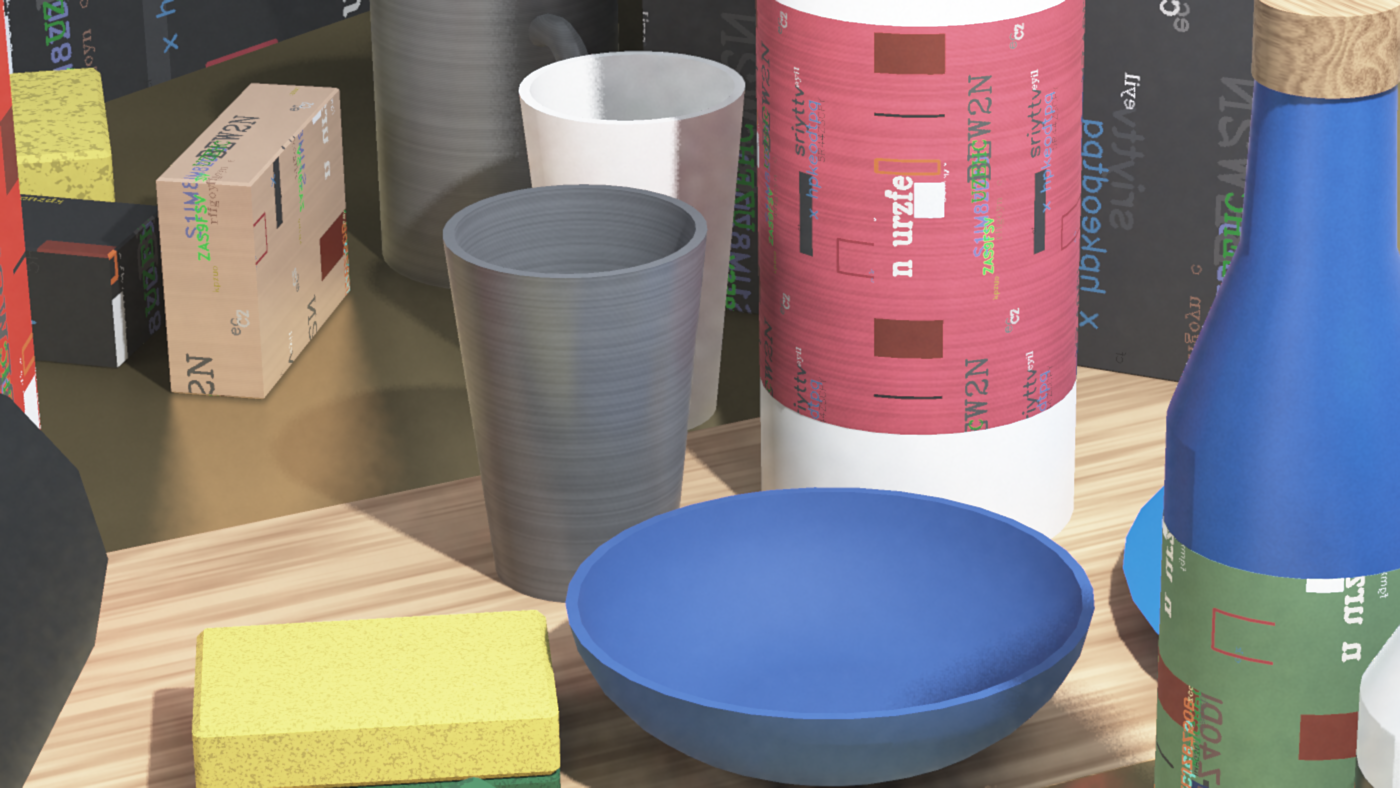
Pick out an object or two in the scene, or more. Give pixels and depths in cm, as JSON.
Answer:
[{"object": "bowl", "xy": [830, 630], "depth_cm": 105.6}, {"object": "cup", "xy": [575, 365], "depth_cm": 105.4}]

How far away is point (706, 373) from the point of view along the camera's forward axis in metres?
1.19

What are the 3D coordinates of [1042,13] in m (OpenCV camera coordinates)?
(0.089, -0.099, 1.056)

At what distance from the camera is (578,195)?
110.4cm

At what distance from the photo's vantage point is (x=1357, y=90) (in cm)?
80.8

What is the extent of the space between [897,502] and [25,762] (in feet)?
1.34

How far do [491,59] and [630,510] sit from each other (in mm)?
239

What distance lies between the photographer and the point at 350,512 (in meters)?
1.15

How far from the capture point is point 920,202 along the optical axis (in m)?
1.06

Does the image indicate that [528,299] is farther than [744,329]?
No

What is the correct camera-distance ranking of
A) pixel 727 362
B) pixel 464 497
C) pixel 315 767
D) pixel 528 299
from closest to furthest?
1. pixel 315 767
2. pixel 528 299
3. pixel 464 497
4. pixel 727 362

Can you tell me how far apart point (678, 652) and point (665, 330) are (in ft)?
0.28

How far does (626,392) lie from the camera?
1.06 m

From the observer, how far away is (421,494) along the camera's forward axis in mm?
1156

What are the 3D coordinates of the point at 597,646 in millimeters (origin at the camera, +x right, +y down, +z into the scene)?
(-25, 61, 984)

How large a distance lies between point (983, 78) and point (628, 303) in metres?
0.11

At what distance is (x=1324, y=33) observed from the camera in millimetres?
803
